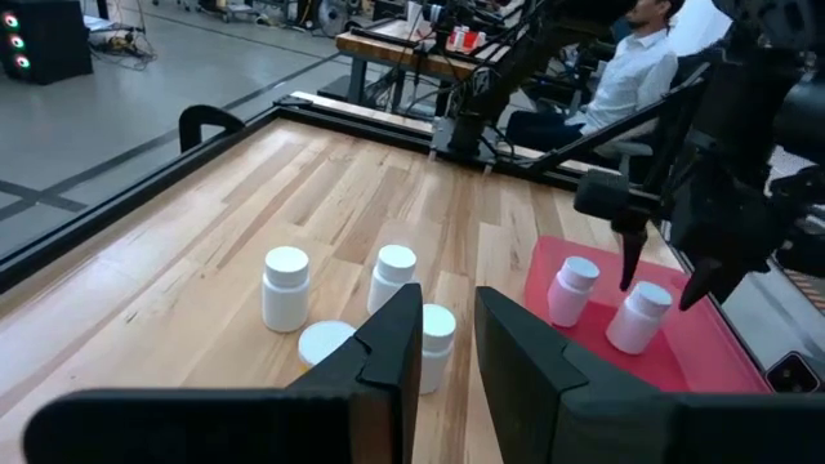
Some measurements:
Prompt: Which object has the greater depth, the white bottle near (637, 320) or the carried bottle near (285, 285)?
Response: The white bottle

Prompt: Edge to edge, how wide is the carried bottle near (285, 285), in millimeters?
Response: 38 millimeters

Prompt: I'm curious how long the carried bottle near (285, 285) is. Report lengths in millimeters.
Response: 78 millimeters

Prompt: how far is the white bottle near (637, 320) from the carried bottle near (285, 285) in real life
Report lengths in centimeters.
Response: 34.4 centimeters

